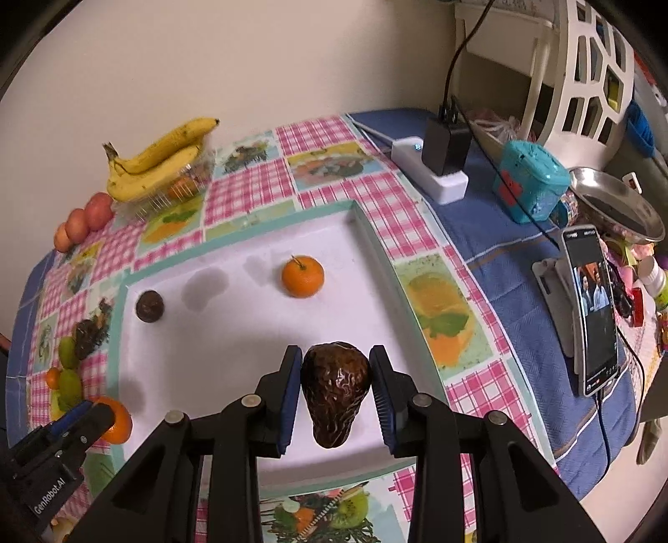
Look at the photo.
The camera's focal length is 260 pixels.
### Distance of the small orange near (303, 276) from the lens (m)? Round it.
About 0.20 metres

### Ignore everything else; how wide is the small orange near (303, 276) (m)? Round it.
About 0.04 metres

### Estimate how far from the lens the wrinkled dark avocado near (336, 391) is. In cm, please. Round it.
About 9 centimetres

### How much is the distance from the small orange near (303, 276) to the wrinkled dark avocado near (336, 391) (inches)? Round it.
About 5 inches

